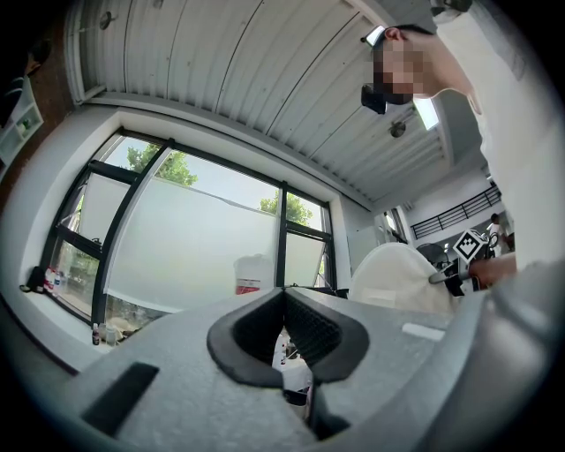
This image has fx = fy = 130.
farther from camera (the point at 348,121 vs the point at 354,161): the point at 354,161
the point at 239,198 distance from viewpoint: 1.62 meters
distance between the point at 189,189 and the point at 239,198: 0.61 meters
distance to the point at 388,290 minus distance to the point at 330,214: -2.00 meters
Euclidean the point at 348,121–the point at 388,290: 1.89 meters
